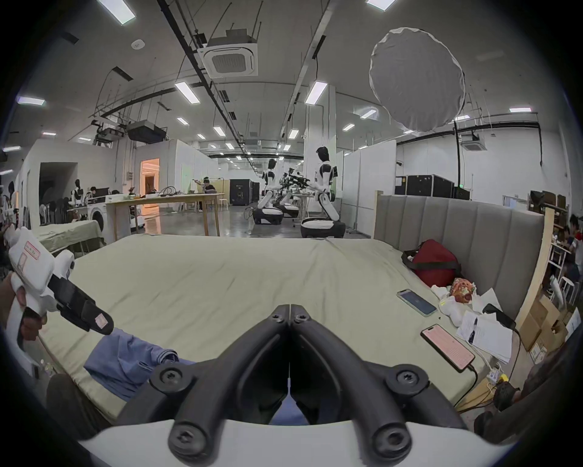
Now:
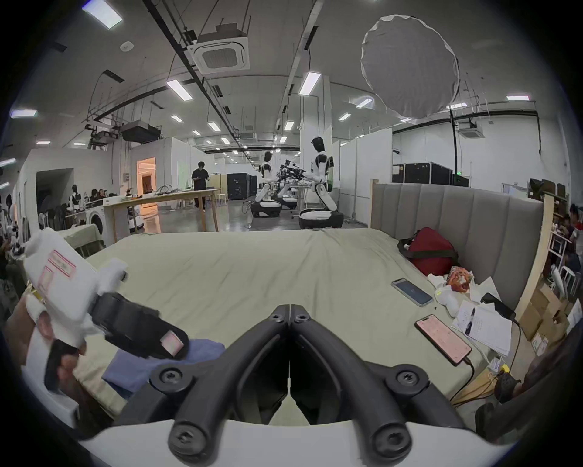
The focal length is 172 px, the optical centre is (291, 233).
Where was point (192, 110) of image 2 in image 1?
[198, 114]
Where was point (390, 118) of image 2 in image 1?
[393, 130]
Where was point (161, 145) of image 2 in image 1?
[165, 147]
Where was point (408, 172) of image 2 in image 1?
[411, 184]
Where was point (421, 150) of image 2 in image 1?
[423, 162]
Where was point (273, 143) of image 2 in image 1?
[277, 150]
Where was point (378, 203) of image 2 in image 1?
[382, 215]
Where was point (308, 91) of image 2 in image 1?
[314, 100]
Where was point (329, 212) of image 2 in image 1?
[331, 222]
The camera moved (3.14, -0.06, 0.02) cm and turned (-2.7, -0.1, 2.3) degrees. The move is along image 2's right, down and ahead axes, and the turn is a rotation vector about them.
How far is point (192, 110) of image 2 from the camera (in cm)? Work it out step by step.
Same point in image 1: (198, 114)
Lens distortion: too large to triangulate
Depth by eye ≈ 543.0 cm
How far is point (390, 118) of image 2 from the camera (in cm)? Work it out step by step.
Same point in image 1: (393, 130)
Lens distortion: too large to triangulate
Depth by eye ≈ 644.5 cm
